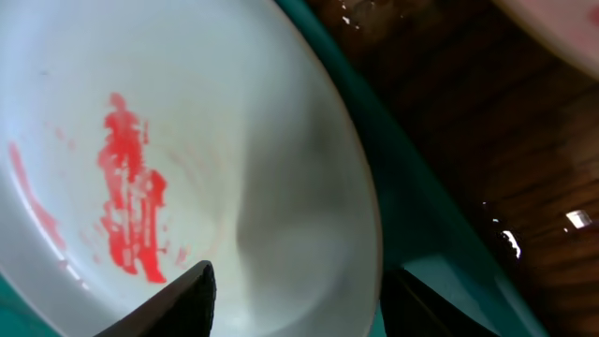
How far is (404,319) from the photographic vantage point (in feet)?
0.251

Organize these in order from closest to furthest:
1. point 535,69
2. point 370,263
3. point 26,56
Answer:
point 535,69 → point 370,263 → point 26,56

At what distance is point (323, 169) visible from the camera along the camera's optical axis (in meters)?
0.093

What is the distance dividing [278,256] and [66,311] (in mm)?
131

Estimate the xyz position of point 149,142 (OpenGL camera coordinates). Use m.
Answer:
(-0.055, 0.009, -0.113)

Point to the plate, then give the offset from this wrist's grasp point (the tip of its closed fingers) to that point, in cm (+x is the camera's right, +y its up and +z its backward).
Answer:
[187, 111], offset (-3.6, 5.3, -0.7)

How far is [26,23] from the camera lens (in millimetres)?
111

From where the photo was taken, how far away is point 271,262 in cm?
11.3

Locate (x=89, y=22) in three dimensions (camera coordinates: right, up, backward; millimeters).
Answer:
(-71, 49, -103)

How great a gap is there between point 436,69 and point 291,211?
6.0 centimetres

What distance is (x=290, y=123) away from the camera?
3.56 inches

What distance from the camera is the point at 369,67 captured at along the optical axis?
83mm

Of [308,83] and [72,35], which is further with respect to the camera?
[72,35]

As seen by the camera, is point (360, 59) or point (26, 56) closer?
point (360, 59)

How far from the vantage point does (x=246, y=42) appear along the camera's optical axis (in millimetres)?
87

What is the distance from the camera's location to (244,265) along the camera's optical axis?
0.118 metres

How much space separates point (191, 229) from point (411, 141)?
0.291 ft

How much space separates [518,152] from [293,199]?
6.5 cm
